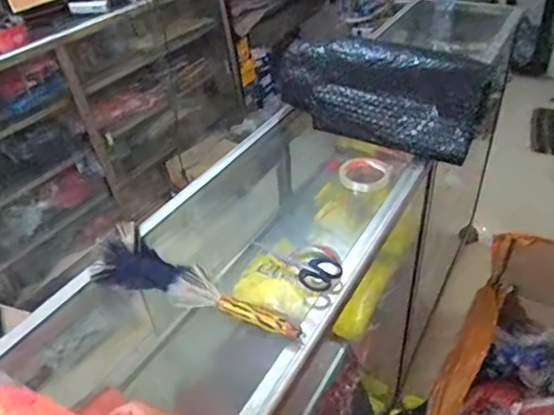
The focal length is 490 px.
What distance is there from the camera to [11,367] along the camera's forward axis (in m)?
1.730

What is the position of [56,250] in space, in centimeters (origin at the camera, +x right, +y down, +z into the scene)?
(-90.8, 18.0, 205.6)

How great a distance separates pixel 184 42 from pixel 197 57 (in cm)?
10.9

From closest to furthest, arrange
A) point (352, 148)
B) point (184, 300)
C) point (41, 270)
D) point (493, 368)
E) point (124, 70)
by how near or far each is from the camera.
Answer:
point (184, 300) < point (493, 368) < point (352, 148) < point (41, 270) < point (124, 70)

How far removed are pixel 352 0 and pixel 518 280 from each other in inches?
75.35

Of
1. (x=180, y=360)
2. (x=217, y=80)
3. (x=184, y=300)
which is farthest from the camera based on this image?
(x=217, y=80)

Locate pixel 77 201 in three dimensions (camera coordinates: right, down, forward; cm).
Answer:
(-82.8, -2.5, 206.9)

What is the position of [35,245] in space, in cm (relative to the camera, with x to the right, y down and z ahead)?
(-96.3, 15.1, 199.4)

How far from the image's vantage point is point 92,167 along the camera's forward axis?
81.14 inches

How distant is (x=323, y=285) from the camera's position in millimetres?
674

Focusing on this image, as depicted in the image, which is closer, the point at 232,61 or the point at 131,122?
the point at 131,122

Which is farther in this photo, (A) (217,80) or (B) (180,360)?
(A) (217,80)

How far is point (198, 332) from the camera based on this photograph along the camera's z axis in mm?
1185

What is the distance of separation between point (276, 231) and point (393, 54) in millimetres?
551

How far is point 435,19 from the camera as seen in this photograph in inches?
70.85

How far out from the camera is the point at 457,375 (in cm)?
87.3

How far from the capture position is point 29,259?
1.979 m

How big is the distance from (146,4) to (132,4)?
87 mm

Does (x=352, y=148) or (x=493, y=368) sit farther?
(x=352, y=148)

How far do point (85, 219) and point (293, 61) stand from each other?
1.422 metres

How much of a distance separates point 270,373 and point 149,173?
1.964 metres

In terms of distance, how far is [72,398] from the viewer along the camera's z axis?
1.825 m

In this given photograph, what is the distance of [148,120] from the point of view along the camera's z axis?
2.426 meters
